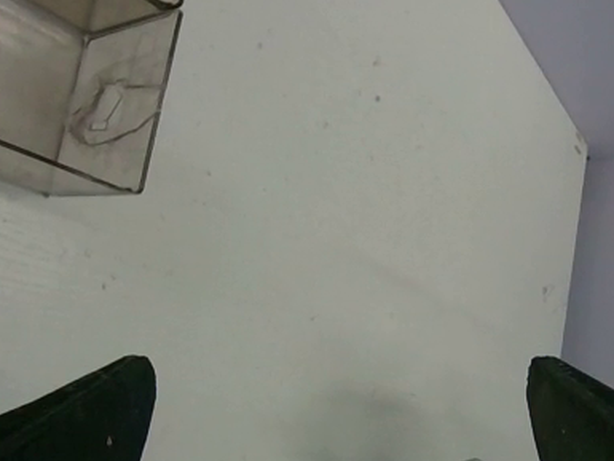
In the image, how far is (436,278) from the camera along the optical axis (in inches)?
22.33

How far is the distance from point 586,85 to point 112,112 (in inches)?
26.74

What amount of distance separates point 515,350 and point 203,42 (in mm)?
528

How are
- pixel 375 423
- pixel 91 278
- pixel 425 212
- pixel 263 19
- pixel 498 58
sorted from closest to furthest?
pixel 91 278, pixel 263 19, pixel 375 423, pixel 425 212, pixel 498 58

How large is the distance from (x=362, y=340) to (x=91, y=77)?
0.277m

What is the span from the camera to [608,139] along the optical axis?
2.941 feet

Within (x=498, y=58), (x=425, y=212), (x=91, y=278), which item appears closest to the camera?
(x=91, y=278)

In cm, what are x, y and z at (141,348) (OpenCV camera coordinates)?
(-8.6, 6.2, 32.9)

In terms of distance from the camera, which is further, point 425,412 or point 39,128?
point 425,412

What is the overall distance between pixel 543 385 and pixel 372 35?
1.314ft

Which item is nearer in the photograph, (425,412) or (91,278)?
(91,278)

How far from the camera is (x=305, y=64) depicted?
0.429 metres

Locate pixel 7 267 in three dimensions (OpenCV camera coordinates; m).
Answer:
(-0.129, 0.016, 0.280)

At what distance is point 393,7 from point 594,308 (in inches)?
23.43

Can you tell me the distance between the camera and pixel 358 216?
47.4 cm

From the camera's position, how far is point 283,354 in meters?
0.409

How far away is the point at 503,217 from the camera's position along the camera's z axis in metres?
0.682

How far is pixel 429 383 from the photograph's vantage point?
1.829ft

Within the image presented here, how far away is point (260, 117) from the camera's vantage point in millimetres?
397

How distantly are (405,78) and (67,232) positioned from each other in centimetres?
32.0

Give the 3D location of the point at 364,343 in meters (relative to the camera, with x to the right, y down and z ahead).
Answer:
(0.045, 0.088, 0.480)

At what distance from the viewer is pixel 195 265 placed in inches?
14.05
